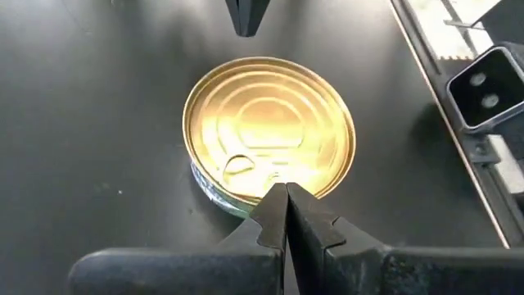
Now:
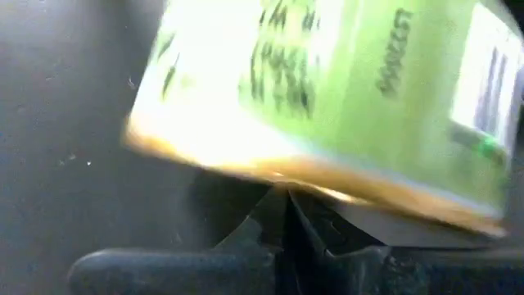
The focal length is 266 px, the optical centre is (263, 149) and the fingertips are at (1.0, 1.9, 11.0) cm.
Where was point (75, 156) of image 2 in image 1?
[110, 185]
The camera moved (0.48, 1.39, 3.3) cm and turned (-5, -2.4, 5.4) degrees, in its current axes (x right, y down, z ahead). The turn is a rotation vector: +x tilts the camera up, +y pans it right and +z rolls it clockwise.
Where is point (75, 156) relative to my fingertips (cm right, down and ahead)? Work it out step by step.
Match in image 1: (110, 185)
Lens distortion: small
Corrected for the turn = (110, 185) rotated by (5, 2.4, -5.4) degrees = (129, 174)
Parallax in x = 129 - 75 = 54 px
Pixels from centre = 129 - 263 = -134 px
Depth = (focal length * move right - pixels from centre * move ahead) / parallax = (266 * 0.48 - (-134) * 3.3) / 54 = (127.68 - (-442.2)) / 54 = 569.88 / 54 = 10.6 cm
Right of the camera = (x - centre x) * depth / focal length = (75 - 263) * 10.6 / 266 = -7.5 cm
Down from the camera = (y - centre y) * depth / focal length = (156 - 149) * 10.6 / 266 = 0.3 cm
From the fingertips = (right, down, depth) - fingertips = (-7.5, 0.3, 10.6) - (1.0, 1.9, 11.0) = (-8.5, -1.6, -0.4) cm
Between the fingers? no
